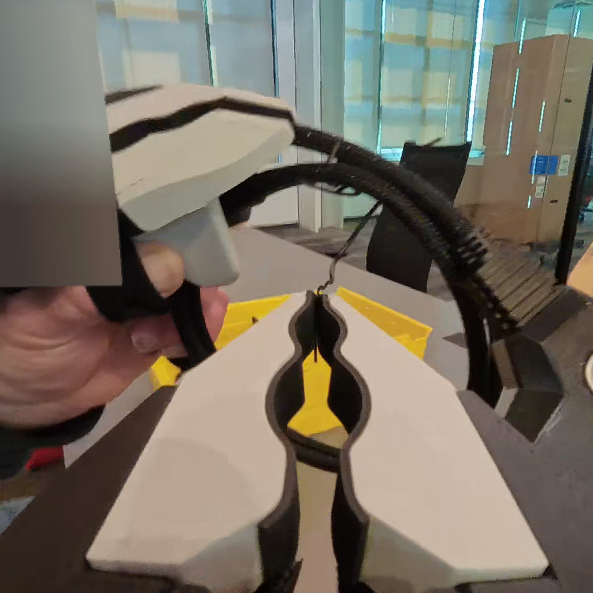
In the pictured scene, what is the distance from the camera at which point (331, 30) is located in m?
5.297

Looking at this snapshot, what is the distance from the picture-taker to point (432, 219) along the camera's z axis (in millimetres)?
147

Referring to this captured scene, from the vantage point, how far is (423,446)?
0.258 ft

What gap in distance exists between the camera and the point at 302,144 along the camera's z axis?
0.157 meters

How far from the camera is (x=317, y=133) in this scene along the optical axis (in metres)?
0.156

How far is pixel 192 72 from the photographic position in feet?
16.816

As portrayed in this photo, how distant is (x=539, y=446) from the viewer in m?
0.124

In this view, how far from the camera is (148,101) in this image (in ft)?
0.588
